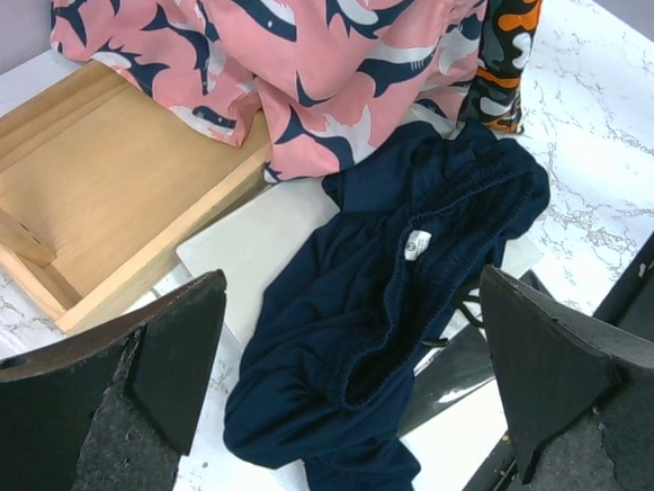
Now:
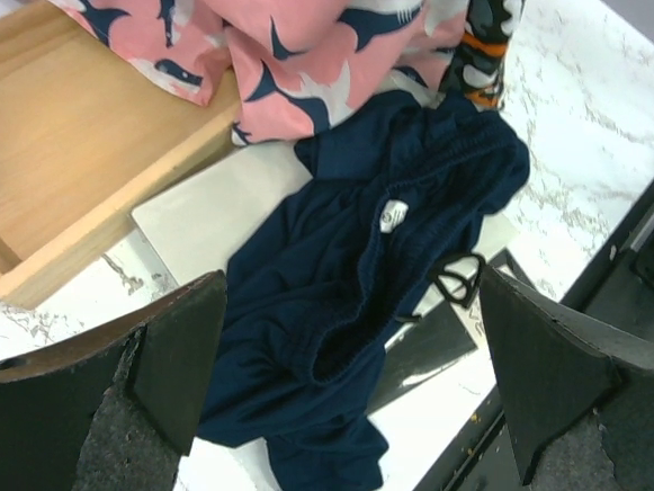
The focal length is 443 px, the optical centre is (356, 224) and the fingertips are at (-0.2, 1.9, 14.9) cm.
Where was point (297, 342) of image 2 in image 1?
[330, 368]
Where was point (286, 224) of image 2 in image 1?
[317, 256]
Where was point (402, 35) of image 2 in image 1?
[416, 80]
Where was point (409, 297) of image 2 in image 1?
[434, 323]
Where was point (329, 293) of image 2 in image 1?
[358, 321]
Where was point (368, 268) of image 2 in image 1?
[394, 296]
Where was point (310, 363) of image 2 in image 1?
[342, 388]
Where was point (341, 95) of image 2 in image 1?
[363, 135]
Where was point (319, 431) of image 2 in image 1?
[353, 453]
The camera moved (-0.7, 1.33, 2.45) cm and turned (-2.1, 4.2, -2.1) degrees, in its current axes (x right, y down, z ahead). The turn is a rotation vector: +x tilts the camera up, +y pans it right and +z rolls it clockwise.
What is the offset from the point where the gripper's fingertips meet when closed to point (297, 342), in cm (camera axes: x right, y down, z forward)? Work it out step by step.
Same point in image 1: (330, 368)
Lens distortion: small
With the camera's turn undone = (330, 368) rotated by (2.1, -4.2, 2.1) degrees = (293, 350)
Parallax in y = 350 - 342 = 8 px, too small to triangulate
Depth ≈ 32.7 cm
Right of the camera = (x - centre x) × depth / focal length = (297 - 356) × 32.7 / 443 = -4.4 cm
Down from the camera = (y - centre y) × depth / focal length = (342 - 224) × 32.7 / 443 = 8.7 cm
Offset = (right, down, depth) - fingertips = (-4.4, 8.7, 32.7) - (-0.2, 1.9, 14.9) = (-4.2, 6.8, 17.8) cm
Between the fingers? no
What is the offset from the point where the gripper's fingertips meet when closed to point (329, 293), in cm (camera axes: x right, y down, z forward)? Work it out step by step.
Same point in image 1: (358, 321)
Lens distortion: small
With the camera's turn undone = (358, 321) rotated by (2.1, -4.2, 2.1) degrees = (322, 304)
Parallax in y = 304 - 293 = 11 px
Pixels from centre = 304 - 224 = 80 px
Depth = (focal length × move down - pixels from centre × move ahead) / parallax = (443 × 1.33 - 80 × 2.45) / 11 = (589.19 - 196) / 11 = 393.19 / 11 = 35.7 cm
Right of the camera = (x - centre x) × depth / focal length = (329 - 356) × 35.7 / 443 = -2.2 cm
Down from the camera = (y - centre y) × depth / focal length = (293 - 224) × 35.7 / 443 = 5.6 cm
Offset = (right, down, depth) - fingertips = (-2.2, 5.6, 35.7) - (-0.2, 1.9, 14.9) = (-2.0, 3.7, 20.8) cm
Between the fingers? no
